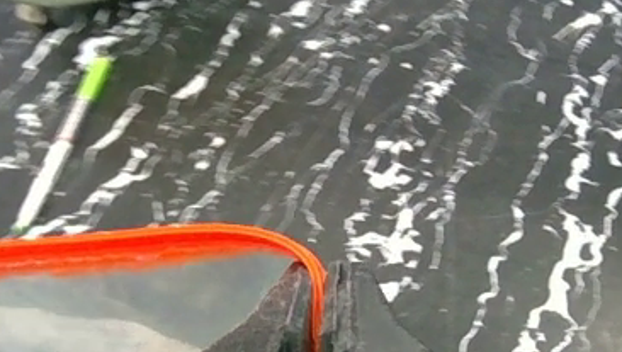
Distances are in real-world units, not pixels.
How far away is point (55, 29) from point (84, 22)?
29 millimetres

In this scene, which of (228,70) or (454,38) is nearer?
(454,38)

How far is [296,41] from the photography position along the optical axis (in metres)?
0.580

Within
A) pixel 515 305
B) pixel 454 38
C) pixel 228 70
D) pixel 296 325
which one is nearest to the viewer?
pixel 296 325

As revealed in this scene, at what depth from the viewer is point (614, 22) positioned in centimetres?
49.6

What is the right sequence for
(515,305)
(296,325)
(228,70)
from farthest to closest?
1. (228,70)
2. (515,305)
3. (296,325)

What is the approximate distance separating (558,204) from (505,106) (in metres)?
0.087

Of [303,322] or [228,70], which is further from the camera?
[228,70]

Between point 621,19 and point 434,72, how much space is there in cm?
13.4

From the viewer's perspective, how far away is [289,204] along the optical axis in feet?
1.577

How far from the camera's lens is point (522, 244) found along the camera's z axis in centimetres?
41.2

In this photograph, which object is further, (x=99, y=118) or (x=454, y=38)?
(x=99, y=118)

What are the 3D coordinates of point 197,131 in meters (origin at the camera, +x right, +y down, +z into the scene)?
(-0.081, -0.032, 0.548)

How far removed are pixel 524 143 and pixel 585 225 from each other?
0.236 feet

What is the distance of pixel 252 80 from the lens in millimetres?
566

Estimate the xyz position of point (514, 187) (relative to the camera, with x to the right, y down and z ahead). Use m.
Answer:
(0.123, 0.007, 0.438)

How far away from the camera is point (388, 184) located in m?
0.467

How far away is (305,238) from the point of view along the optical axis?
461 millimetres

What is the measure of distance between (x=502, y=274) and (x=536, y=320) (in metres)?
0.034

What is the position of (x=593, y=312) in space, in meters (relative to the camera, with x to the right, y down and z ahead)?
(0.149, 0.071, 0.376)

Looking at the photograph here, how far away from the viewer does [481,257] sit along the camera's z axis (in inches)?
16.35

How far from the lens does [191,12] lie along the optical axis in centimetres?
64.3

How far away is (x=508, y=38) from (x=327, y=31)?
14.2 cm
